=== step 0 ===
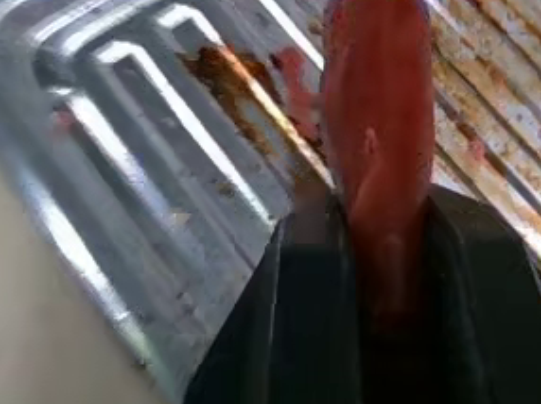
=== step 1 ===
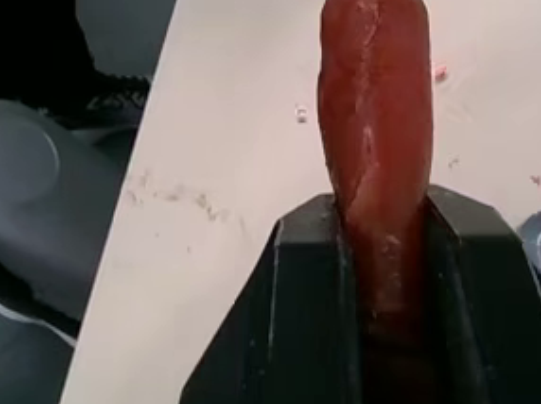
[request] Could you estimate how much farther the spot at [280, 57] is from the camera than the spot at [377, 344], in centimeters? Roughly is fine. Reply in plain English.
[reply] I'd say 23 centimeters.
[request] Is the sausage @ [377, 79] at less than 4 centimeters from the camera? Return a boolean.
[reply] false
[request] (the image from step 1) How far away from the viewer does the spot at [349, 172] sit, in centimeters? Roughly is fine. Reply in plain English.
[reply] About 9 centimeters.
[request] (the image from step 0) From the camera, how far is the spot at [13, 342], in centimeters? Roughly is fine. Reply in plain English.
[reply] About 13 centimeters.
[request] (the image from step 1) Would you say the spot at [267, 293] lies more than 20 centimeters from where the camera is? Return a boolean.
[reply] false
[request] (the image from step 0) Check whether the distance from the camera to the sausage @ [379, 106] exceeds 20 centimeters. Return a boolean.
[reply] false
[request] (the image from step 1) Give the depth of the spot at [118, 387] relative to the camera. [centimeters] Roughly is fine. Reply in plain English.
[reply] Approximately 24 centimeters.
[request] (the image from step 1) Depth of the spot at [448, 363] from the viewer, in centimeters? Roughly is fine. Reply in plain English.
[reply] About 7 centimeters from the camera.
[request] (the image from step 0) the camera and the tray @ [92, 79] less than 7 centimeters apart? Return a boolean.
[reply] false
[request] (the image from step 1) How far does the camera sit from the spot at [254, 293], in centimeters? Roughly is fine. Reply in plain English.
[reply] 8 centimeters from the camera.
